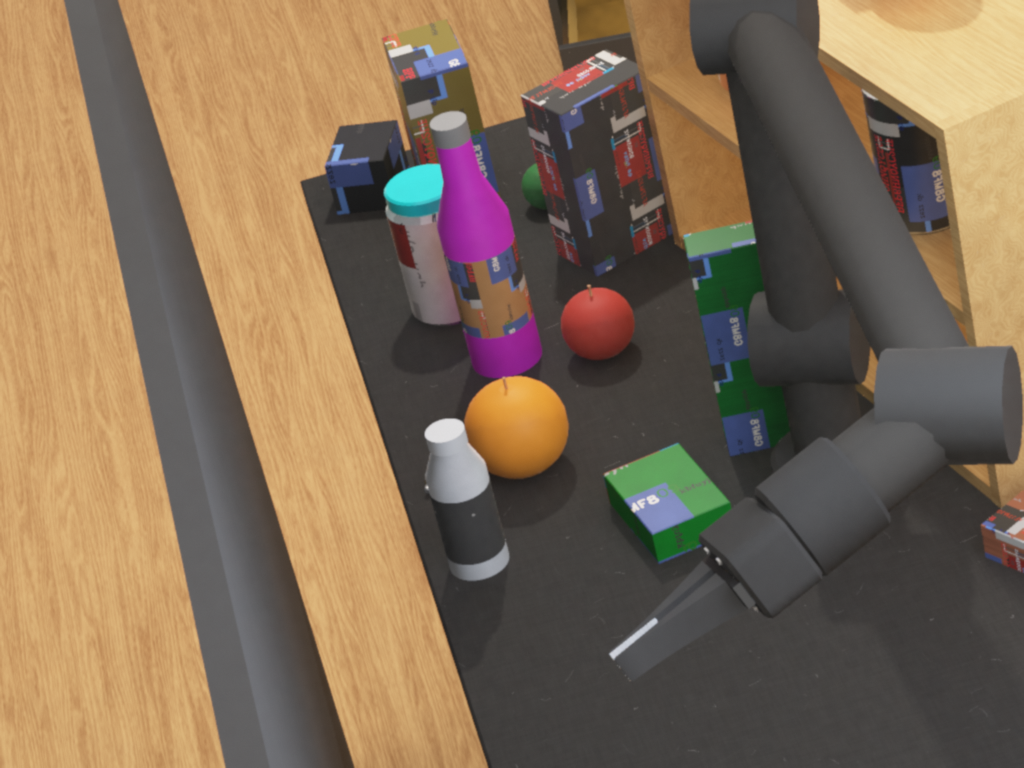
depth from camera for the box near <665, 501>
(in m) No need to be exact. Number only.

2.4

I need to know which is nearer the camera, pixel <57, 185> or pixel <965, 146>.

pixel <965, 146>

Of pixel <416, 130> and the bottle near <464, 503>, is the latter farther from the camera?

no

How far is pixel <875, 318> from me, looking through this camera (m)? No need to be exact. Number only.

2.0

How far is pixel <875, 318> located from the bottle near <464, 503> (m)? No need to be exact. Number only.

0.5

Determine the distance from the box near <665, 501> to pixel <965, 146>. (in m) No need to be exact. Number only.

0.4

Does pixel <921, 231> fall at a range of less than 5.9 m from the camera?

yes

